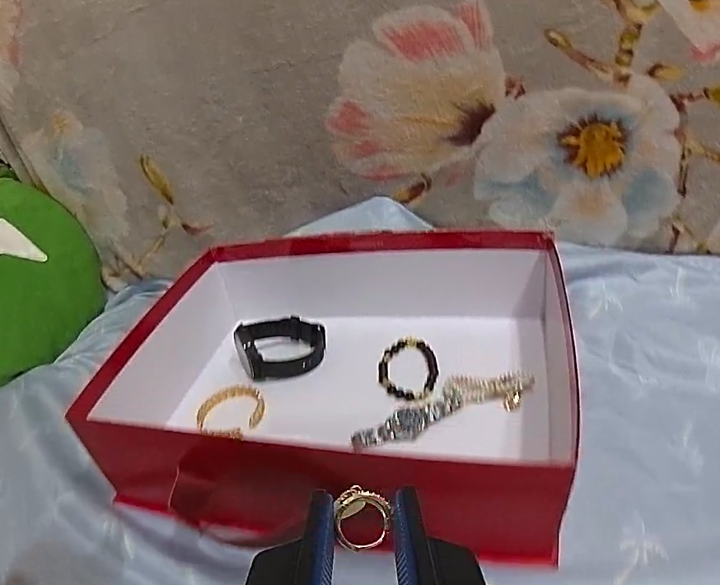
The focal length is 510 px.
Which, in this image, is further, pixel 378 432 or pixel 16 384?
pixel 16 384

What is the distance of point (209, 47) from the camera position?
457 millimetres

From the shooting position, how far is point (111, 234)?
0.635 meters

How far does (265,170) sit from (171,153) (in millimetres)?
112

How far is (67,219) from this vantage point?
0.632m

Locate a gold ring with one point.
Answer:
(362, 516)

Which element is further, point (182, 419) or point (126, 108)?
point (126, 108)

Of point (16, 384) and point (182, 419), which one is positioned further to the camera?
point (16, 384)

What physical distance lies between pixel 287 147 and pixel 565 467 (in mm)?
423

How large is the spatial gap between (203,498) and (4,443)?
0.316 m

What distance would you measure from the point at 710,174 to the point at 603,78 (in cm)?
15.3

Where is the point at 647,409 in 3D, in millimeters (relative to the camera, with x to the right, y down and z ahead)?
(227, 84, 350)

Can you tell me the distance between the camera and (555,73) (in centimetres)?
41.2

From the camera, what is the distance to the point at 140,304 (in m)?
0.612

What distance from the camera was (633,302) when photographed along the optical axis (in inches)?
16.76

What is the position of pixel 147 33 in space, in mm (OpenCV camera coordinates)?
(-217, -279, 452)

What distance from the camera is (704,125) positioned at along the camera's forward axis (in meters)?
0.394

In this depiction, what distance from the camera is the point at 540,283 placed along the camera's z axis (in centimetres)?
43.0
